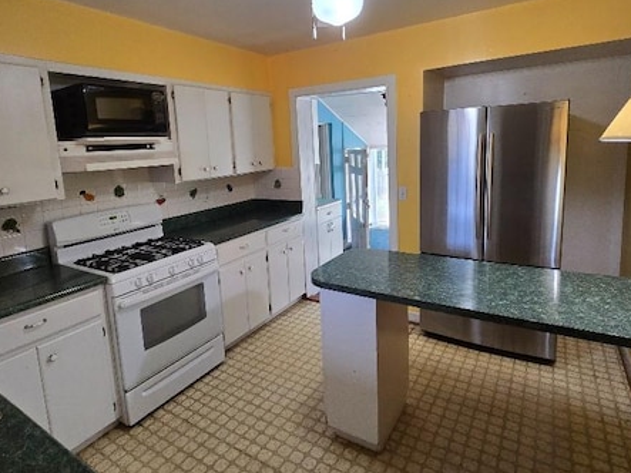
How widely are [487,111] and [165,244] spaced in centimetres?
239

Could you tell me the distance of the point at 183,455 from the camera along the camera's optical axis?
81.7 inches

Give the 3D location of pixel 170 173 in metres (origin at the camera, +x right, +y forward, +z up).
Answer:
(-1.08, 2.74, 0.48)

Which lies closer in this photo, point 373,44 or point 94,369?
point 94,369

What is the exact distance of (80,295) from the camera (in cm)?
196

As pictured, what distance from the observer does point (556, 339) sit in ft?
9.11

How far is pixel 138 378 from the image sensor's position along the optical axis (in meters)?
2.26

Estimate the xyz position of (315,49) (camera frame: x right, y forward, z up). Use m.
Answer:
(0.00, 3.22, 1.69)

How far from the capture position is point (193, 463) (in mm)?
2021

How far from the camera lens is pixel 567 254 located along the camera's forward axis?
3.10 meters

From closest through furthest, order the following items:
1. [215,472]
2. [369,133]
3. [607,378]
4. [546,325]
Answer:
[546,325] → [215,472] → [607,378] → [369,133]

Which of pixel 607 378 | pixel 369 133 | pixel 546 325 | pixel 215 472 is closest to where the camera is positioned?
pixel 546 325

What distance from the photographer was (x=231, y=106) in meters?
3.10

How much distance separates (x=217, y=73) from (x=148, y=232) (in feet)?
4.72

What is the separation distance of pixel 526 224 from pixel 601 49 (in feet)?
4.14

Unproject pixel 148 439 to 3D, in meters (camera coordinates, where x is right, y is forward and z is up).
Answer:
(-0.92, 2.19, -1.10)

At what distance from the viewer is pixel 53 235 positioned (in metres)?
2.26

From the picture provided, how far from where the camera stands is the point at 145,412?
7.61ft

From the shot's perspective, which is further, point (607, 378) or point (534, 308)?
point (607, 378)

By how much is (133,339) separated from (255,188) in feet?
6.86

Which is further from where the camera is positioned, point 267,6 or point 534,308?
point 267,6

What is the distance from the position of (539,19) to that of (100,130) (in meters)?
2.83

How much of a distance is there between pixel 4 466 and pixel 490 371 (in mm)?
2627
